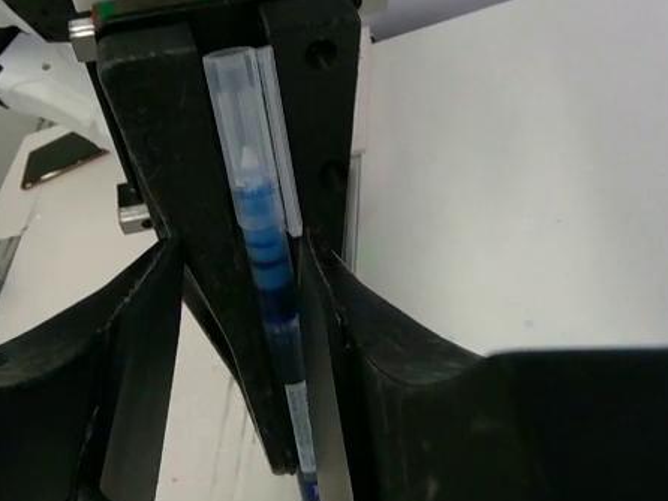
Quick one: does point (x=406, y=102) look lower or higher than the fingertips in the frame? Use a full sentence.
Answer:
Point (x=406, y=102) is higher in the frame.
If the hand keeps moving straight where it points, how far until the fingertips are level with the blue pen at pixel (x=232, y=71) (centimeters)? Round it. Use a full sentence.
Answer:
Only counting the approach direction, the blue pen at pixel (x=232, y=71) is forward of the fingertip plane by 2 cm.
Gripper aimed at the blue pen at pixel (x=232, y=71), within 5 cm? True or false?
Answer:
True
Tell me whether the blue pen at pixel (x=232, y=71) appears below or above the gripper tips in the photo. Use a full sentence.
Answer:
In the photo, the blue pen at pixel (x=232, y=71) is above the gripper tips.
